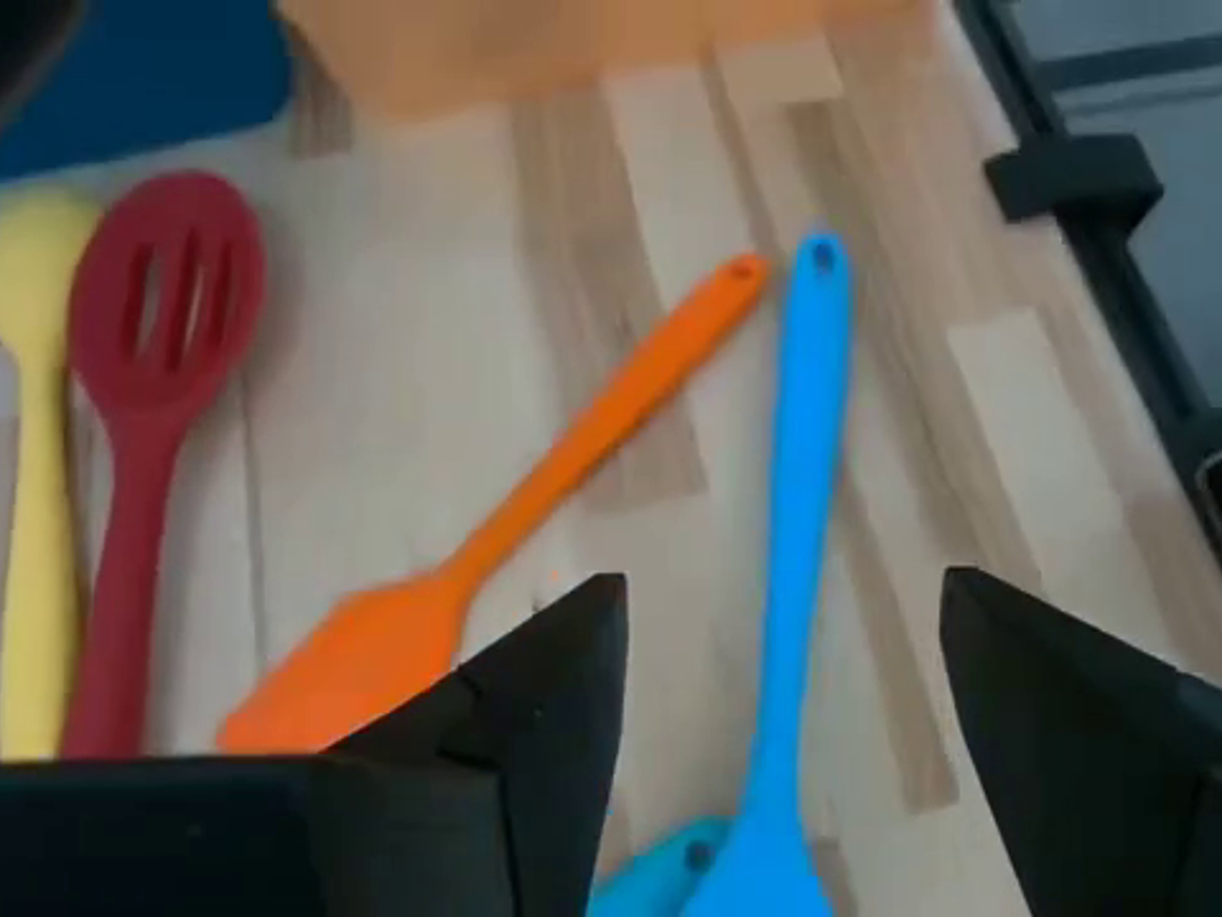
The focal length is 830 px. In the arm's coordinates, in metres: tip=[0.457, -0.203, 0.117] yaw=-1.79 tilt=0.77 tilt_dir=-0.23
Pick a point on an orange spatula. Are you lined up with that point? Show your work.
Orange spatula: pixel (500, 546)
Going straight down, the gripper lands at: (756, 721)
Error right in the image ≈ -0.071 m
Error up in the image ≈ 0.048 m
Image right, in the arm's axes = (cos(yaw), sin(yaw)) = (cos(-1.79), sin(-1.79)) = (-0.217, -0.976)
Image up, in the arm's axes = (-sin(yaw), cos(yaw)) = (0.976, -0.217)
Move = error right · image right + error up · image up = -0.071 · (-0.217, -0.976) + 0.048 · (0.976, -0.217) = (0.062, 0.059) m
Target = tip + move = (0.457, -0.203) + (0.062, 0.059) = (0.519, -0.144) m
Distance to move = √(0.062² + 0.059²) = 0.086 m
Lined up (within 0.02 m)? 0.086 ≥ 0.02, so no
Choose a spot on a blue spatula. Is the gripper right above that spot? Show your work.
Blue spatula: pixel (790, 546)
Going straight down, the gripper lands at: (756, 721)
Error right in the image ≈ 0.010 m
Error up in the image ≈ 0.045 m
Image right, in the arm's axes = (cos(yaw), sin(yaw)) = (cos(-1.79), sin(-1.79)) = (-0.217, -0.976)
Image up, in the arm's axes = (-sin(yaw), cos(yaw)) = (0.976, -0.217)
Move = error right · image right + error up · image up = 0.010 · (-0.217, -0.976) + 0.045 · (0.976, -0.217) = (0.042, -0.020) m
Target = tip + move = (0.457, -0.203) + (0.042, -0.020) = (0.499, -0.223) m
Distance to move = √(0.042² + (-0.020)²) = 0.047 m
Lined up (within 0.02 m)? 0.047 ≥ 0.02, so no
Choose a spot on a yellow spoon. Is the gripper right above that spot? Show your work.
Yellow spoon: pixel (29, 459)
Going straight down, the gripper lands at: (756, 721)
Error right in the image ≈ -0.206 m
Error up in the image ≈ 0.071 m
Image right, in the arm's axes = (cos(yaw), sin(yaw)) = (cos(-1.79), sin(-1.79)) = (-0.217, -0.976)
Image up, in the arm's axes = (-sin(yaw), cos(yaw)) = (0.976, -0.217)
Move = error right · image right + error up · image up = -0.206 · (-0.217, -0.976) + 0.071 · (0.976, -0.217) = (0.114, 0.186) m
Target = tip + move = (0.457, -0.203) + (0.114, 0.186) = (0.571, -0.017) m
Distance to move = √(0.114² + 0.186²) = 0.218 m
Lined up (within 0.02 m)? 0.218 ≥ 0.02, so no
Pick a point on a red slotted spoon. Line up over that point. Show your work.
Red slotted spoon: pixel (143, 383)
Going straight down, the gripper lands at: (756, 721)
Error right in the image ≈ -0.177 m
Error up in the image ≈ 0.093 m
Image right, in the arm's axes = (cos(yaw), sin(yaw)) = (cos(-1.79), sin(-1.79)) = (-0.217, -0.976)
Image up, in the arm's axes = (-sin(yaw), cos(yaw)) = (0.976, -0.217)
Move = error right · image right + error up · image up = -0.177 · (-0.217, -0.976) + 0.093 · (0.976, -0.217) = (0.129, 0.153) m
Target = tip + move = (0.457, -0.203) + (0.129, 0.153) = (0.586, -0.050) m
Distance to move = √(0.129² + 0.153²) = 0.200 m
Lined up before moving (within 0.02 m)? 0.200 ≥ 0.02, so no
